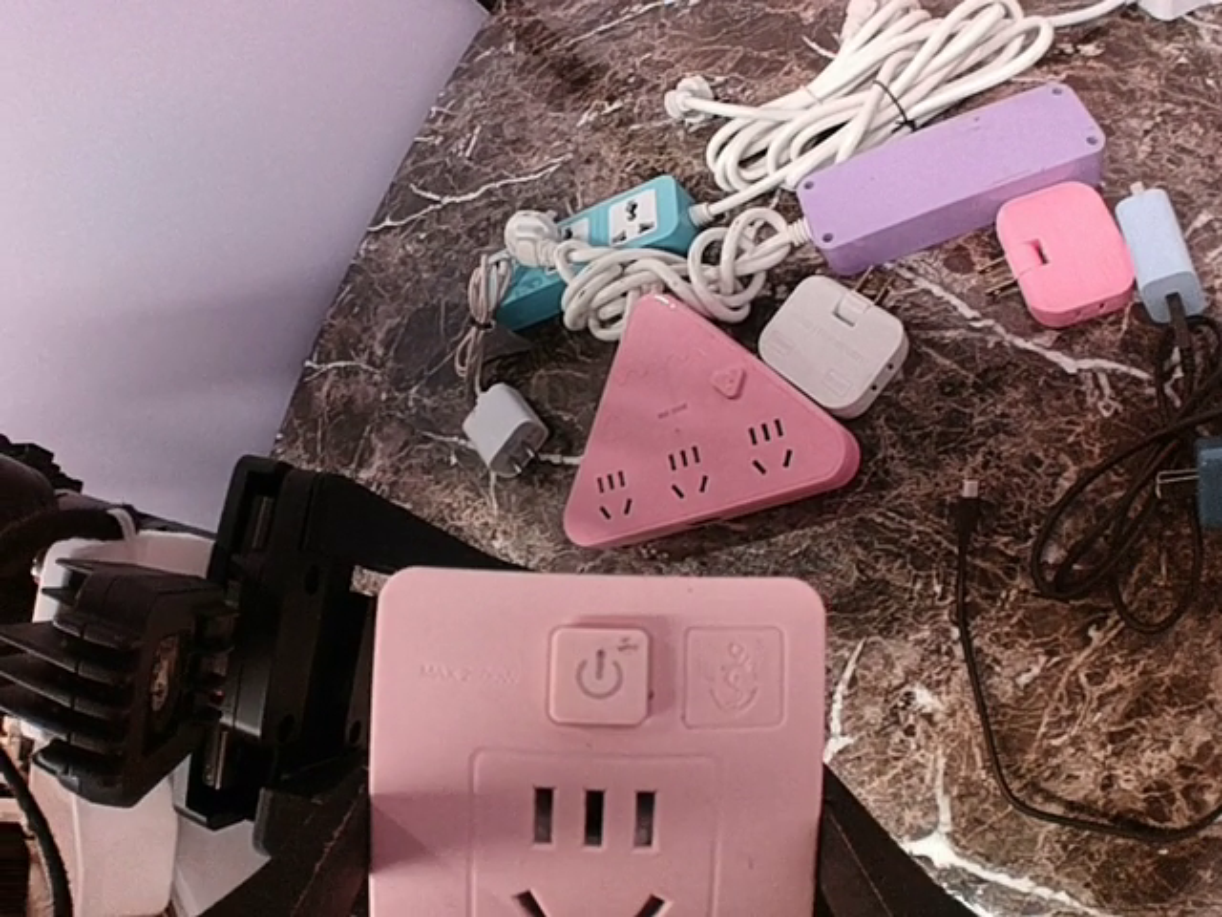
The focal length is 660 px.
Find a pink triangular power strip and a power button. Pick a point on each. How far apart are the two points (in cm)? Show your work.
Pink triangular power strip: pixel (701, 438), depth ≈ 29.9 cm
Power button: pixel (600, 663), depth ≈ 7.6 cm
Difference across the image ≈ 6.0 cm
Depth difference = 29.9 − 7.6 = 22.3 cm
Straight-line distance = √(difference across the image² + depth difference²) = √(6.0² + 22.3²) = 23.1 cm
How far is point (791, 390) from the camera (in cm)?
27.9
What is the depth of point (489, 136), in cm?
56.1
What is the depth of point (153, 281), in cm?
54.0
